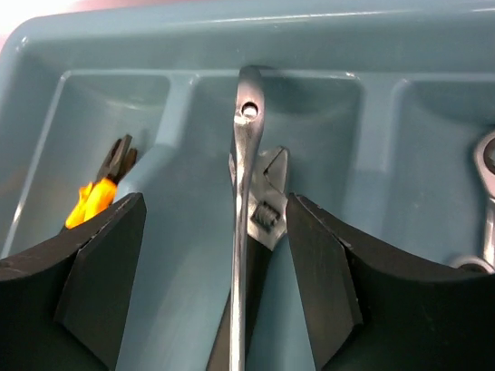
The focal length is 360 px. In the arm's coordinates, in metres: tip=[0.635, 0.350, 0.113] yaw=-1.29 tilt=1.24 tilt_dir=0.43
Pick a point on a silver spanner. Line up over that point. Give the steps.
Silver spanner: pixel (240, 208)
Where the gripper would land: (248, 218)
Offset right in the image: about -0.003 m
Offset up in the image: about 0.005 m
Image right, in the arm's axes = (cos(yaw), sin(yaw)) = (cos(-1.29), sin(-1.29)) = (0.277, -0.961)
Image up, in the arm's axes = (-sin(yaw), cos(yaw)) = (0.961, 0.277)
Move = offset right * image right + offset up * image up = -0.003 * (0.277, -0.961) + 0.005 * (0.961, 0.277) = (0.004, 0.004) m
Goal = tip + move = (0.635, 0.350) + (0.004, 0.004) = (0.639, 0.354) m
Length of the move = sqrt(0.004^2 + 0.004^2) = 0.006 m
Lined up before moving (within 0.02 m)? 0.006 < 0.02, so yes
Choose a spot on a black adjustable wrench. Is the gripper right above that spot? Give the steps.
Black adjustable wrench: pixel (270, 200)
Where the gripper would land: (248, 218)
Offset right in the image: about 0.004 m
Offset up in the image: about 0.017 m
Image right, in the arm's axes = (cos(yaw), sin(yaw)) = (cos(-1.29), sin(-1.29)) = (0.277, -0.961)
Image up, in the arm's axes = (-sin(yaw), cos(yaw)) = (0.961, 0.277)
Move = offset right * image right + offset up * image up = 0.004 * (0.277, -0.961) + 0.017 * (0.961, 0.277) = (0.017, 0.001) m
Goal = tip + move = (0.635, 0.350) + (0.017, 0.001) = (0.652, 0.351) m
Length of the move = sqrt(0.017^2 + 0.001^2) = 0.017 m
Lined up (within 0.02 m)? 0.017 < 0.02, so yes
